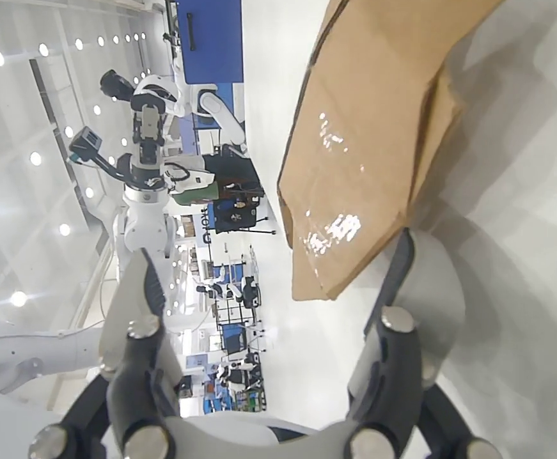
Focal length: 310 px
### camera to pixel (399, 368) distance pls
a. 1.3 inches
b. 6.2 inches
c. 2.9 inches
c.

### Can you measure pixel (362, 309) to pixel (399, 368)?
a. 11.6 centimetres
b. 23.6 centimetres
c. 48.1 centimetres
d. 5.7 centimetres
a.

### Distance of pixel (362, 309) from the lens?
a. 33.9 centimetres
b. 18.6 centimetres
b.

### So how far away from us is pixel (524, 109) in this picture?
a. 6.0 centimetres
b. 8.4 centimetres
b.

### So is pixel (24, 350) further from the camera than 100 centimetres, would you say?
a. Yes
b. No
b.

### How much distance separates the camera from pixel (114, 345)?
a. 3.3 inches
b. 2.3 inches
a.

